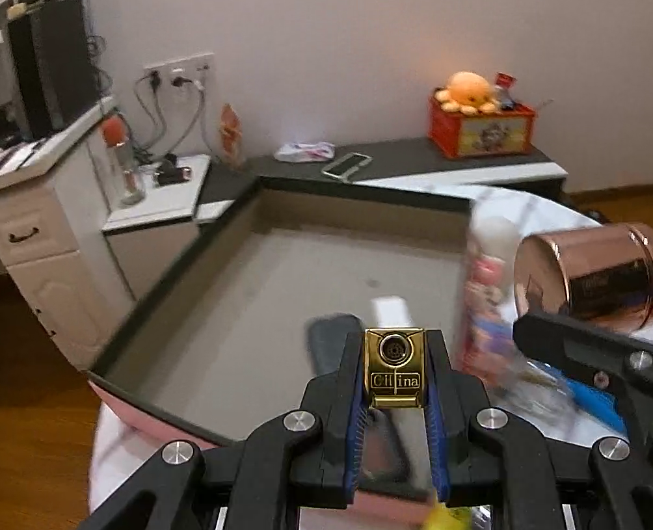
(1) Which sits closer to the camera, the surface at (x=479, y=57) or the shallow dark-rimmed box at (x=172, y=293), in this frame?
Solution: shallow dark-rimmed box at (x=172, y=293)
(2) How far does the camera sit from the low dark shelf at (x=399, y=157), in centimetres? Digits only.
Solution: 126.8
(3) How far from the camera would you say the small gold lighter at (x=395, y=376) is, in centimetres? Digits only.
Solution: 10.5
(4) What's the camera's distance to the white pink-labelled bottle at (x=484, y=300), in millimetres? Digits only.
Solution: 291
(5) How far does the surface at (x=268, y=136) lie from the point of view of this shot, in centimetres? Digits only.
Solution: 134.1
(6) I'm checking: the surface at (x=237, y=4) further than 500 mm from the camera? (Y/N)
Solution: Y
